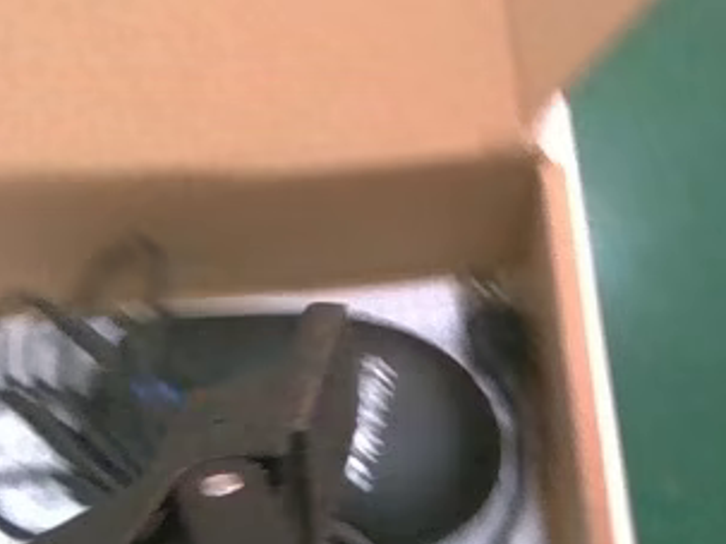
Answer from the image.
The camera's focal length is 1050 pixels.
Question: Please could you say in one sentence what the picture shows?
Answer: The picture shows a blurry close-up of an open cardboard box with black cables and a dark, rounded item inside, beside a green surface.

Question: What's the distance to the spot at x=236, y=140 from the camera position?
Answer: 0.257 m.

Question: Estimate the real-world distance between the spot at x=427, y=418 and the spot at x=363, y=245.
Answer: 0.050 m.

Question: In this photo, does the spot at x=516, y=363 lie less than 0.6 m from the point the shot was taken from?
Answer: Yes.

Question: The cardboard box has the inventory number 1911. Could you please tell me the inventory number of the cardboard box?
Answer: The inventory number of the cardboard box is 1911.

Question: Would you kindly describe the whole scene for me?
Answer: The blurry photo looks into an open cardboard box that holds a dark, rounded object and several black cables on a pale surface. Dark mechanical parts, which may belong to the gripper, reach in from the bottom edge. A plain green surface is visible to the right of the box.

Question: I'd like the distance from the camera to the spot at x=427, y=418.
Answer: 0.268 m.

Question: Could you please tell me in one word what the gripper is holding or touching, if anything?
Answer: Unclear

